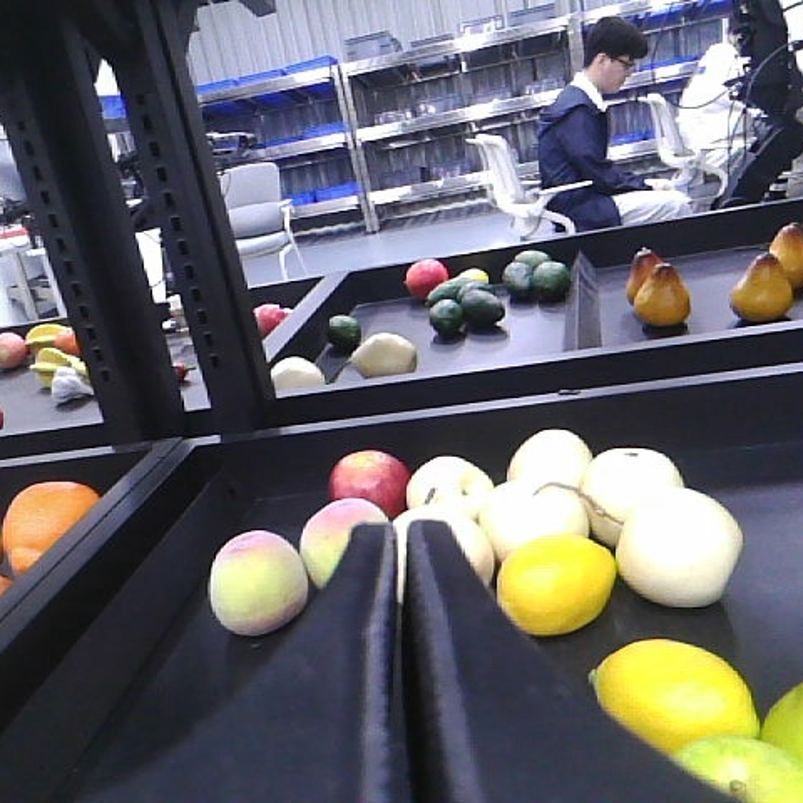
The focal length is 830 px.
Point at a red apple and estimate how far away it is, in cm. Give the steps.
Position in the image: (425, 275)
Opposite edges: (409, 289), (441, 262)
Size in the image = √((441 - 409)² + (289 - 262)²) = 42 px
Actual size ≈ 7.9 cm
Depth = focal length × actual size / size in the image = 830 × 7.9 / 42 = 156.1 cm
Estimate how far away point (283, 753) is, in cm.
6.4
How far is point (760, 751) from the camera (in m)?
0.367
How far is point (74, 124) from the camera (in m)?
0.863
